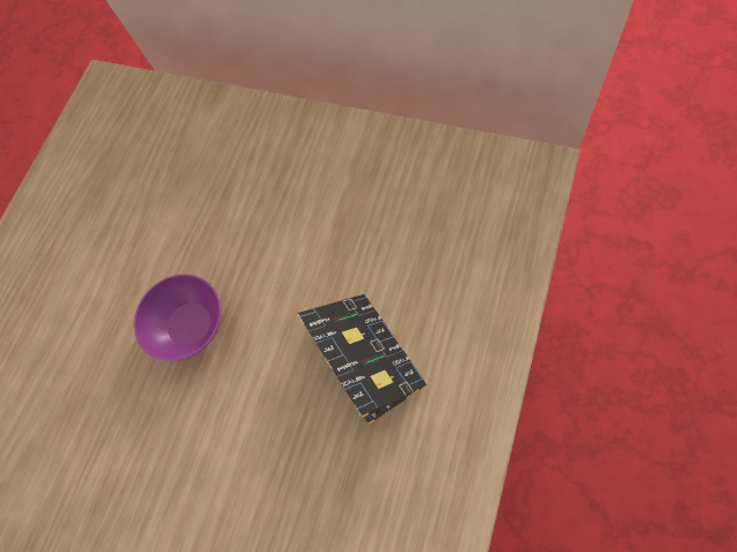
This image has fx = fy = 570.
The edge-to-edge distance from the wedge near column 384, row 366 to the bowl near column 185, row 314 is 4.6 inches.
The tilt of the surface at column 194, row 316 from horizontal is 0 deg.
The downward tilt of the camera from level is 68 deg.
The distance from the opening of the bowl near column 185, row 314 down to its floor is 1.6 inches.
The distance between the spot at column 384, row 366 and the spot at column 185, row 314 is 12.2 inches.
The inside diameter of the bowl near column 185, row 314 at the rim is 4.8 inches.
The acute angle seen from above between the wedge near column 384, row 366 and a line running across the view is 57 deg.
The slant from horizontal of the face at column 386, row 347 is 40 deg.
